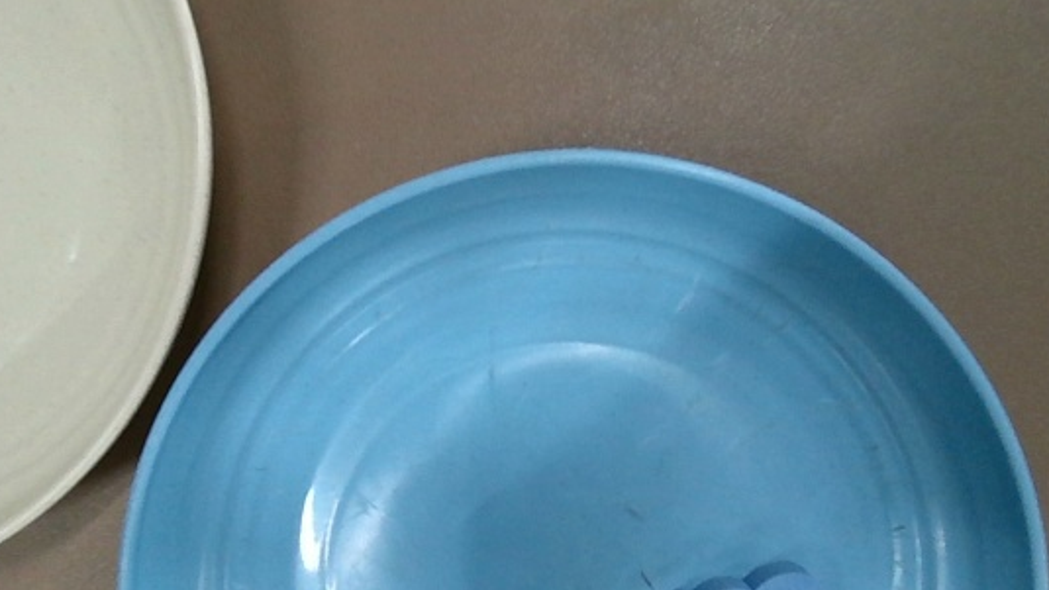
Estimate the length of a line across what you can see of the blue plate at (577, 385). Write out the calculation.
Physical size ≈ 18.4 cm
Edges: (165, 407), (1042, 535)
Size in pixels = √((1042 - 165)² + (535 - 407)²) = 886 px
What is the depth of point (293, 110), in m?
0.181
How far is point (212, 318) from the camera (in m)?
0.185
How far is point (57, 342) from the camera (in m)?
0.183
